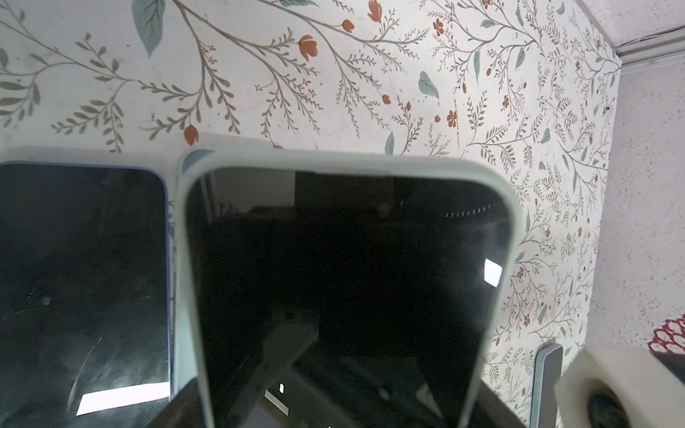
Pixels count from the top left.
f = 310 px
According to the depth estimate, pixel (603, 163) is 60.1 cm from the camera.
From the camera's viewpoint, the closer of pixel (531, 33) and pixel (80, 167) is pixel (80, 167).
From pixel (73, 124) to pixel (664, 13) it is 85.2 cm.
